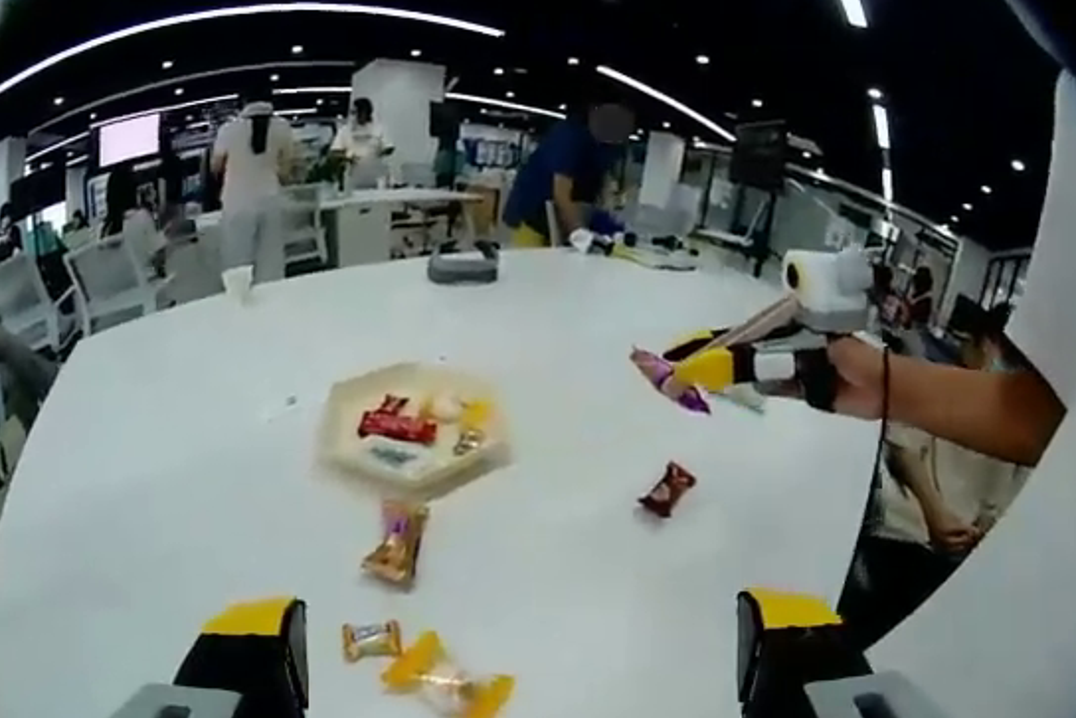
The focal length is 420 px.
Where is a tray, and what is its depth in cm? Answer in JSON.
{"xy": [345, 440], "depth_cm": 41.2}
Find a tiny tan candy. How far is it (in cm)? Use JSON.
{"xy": [372, 641], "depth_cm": 24.3}
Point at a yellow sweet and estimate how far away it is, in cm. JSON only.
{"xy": [448, 683], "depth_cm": 21.6}
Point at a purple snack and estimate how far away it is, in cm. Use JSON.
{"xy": [667, 376], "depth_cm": 31.6}
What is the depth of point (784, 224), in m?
4.465
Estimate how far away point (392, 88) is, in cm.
416.0
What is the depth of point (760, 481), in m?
0.436
